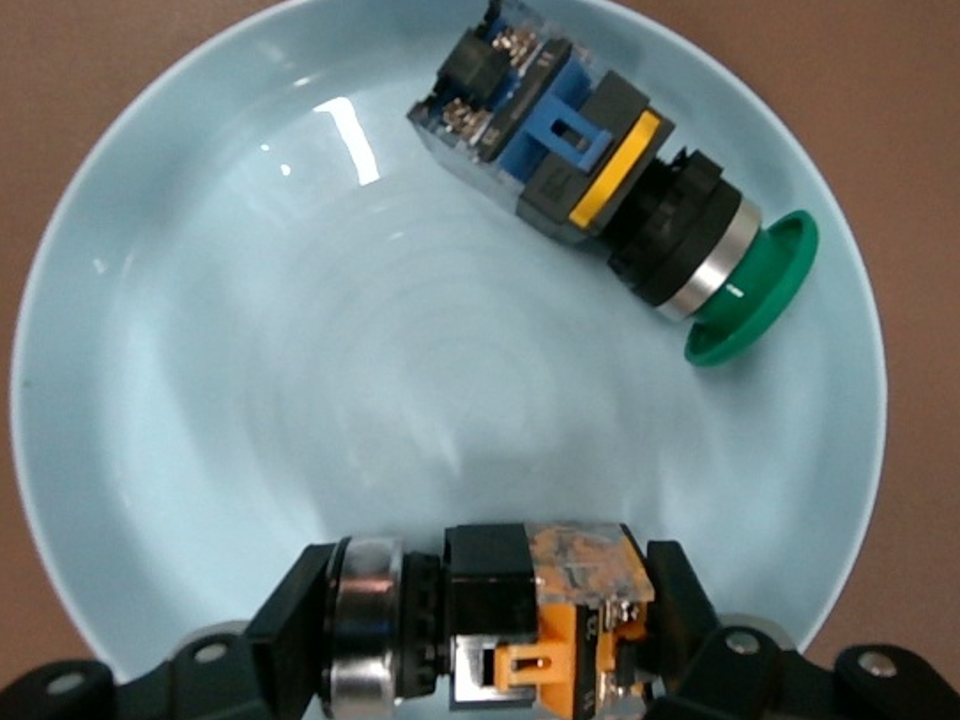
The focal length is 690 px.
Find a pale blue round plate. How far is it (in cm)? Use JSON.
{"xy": [181, 409], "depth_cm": 16.1}
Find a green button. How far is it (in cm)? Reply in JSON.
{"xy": [616, 195], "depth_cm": 12.4}
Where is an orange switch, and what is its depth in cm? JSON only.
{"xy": [517, 620], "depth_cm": 13.1}
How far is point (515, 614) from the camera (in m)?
0.13
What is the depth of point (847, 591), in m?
0.17
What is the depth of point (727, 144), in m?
0.15
